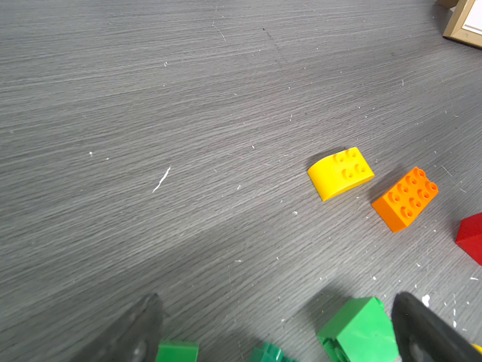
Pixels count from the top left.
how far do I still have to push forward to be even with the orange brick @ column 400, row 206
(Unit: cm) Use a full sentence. Measured along the approach axis, the fingertips are short of the orange brick @ column 400, row 206 by 12.0 cm.
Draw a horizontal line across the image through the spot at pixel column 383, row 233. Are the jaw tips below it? Yes.
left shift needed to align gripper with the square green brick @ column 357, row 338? No.
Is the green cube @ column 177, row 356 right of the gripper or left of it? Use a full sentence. The lateral correction needed for the green cube @ column 177, row 356 is to the left.
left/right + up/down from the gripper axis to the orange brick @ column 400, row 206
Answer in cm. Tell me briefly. Shift 11.5 cm right and 3.7 cm down.
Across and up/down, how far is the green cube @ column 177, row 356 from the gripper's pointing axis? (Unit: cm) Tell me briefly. Go 4.8 cm left and 4.5 cm down.
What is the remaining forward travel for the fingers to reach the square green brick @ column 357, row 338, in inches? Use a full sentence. The axial distance from the jaws to the square green brick @ column 357, row 338 is 1.1 in.
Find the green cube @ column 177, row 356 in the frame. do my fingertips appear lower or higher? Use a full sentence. In the frame, the fingertips appear higher than the green cube @ column 177, row 356.
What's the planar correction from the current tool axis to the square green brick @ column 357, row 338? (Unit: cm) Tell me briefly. Move the gripper 5.2 cm right and 6.4 cm down.
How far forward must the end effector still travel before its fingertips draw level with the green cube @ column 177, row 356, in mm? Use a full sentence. The approach depth from the fingertips to the green cube @ column 177, row 356 is about 7 mm.
